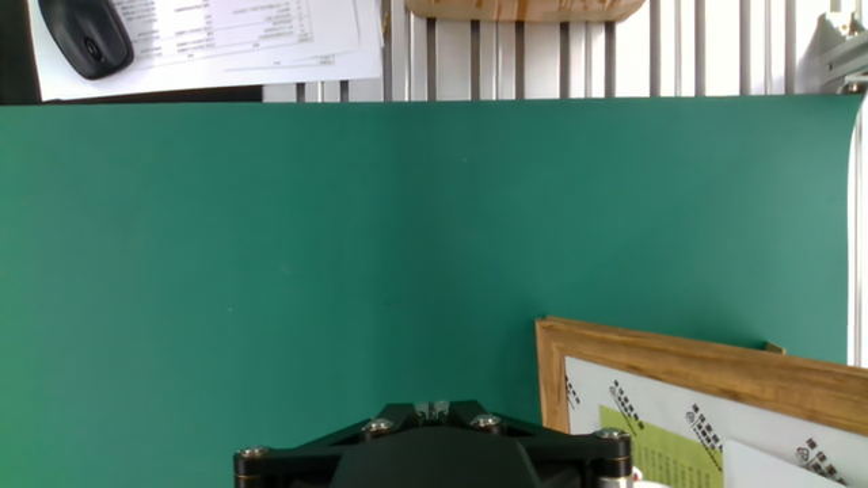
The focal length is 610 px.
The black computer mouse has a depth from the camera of 54 cm.
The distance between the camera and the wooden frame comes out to 29 cm.
